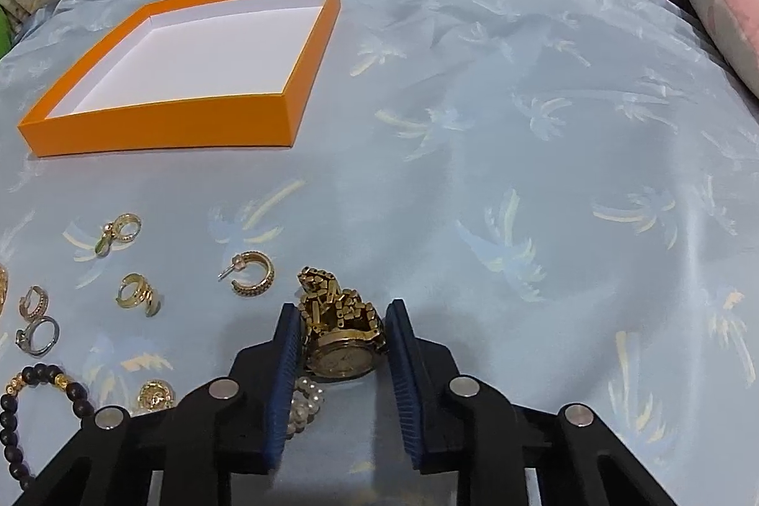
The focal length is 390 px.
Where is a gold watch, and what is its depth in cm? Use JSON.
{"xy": [343, 335], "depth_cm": 10.9}
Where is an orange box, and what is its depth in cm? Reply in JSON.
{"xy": [216, 66], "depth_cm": 25.7}
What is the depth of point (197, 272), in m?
0.147
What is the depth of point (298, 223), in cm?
16.0
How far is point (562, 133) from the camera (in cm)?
19.1
